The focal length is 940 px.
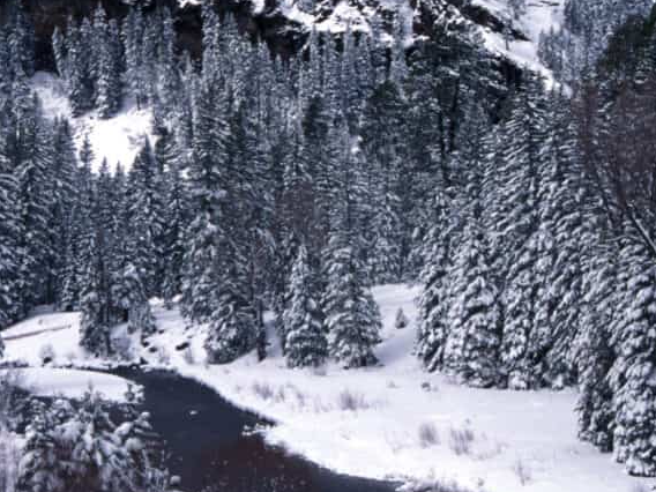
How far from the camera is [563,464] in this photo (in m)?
33.3

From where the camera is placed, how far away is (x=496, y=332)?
163ft

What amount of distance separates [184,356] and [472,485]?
126ft

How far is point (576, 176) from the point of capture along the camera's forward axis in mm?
40919

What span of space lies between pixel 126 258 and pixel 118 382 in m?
18.7

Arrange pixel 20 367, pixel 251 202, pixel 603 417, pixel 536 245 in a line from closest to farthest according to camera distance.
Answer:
pixel 603 417, pixel 536 245, pixel 20 367, pixel 251 202

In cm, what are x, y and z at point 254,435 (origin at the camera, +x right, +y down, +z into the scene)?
(-316, 840, 4268)

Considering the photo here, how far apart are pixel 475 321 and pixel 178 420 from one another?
16.1 meters

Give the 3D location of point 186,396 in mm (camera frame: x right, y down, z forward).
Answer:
(-7831, 8415, 54226)

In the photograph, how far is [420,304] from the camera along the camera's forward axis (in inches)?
2300

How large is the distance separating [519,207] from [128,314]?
120 feet

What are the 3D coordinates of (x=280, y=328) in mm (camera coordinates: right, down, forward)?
(-3119, 5539, 64529)

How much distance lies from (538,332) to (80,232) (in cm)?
4646

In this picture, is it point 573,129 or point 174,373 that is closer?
point 573,129

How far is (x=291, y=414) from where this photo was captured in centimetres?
4622

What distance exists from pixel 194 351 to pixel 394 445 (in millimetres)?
31364

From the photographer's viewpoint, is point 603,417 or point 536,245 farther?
point 536,245

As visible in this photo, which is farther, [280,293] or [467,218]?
[280,293]

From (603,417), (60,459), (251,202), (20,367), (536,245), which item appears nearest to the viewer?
(60,459)

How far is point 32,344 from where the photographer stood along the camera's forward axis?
73017mm

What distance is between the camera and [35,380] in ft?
181

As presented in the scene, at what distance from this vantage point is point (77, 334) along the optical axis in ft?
240

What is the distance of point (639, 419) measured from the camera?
3084 cm
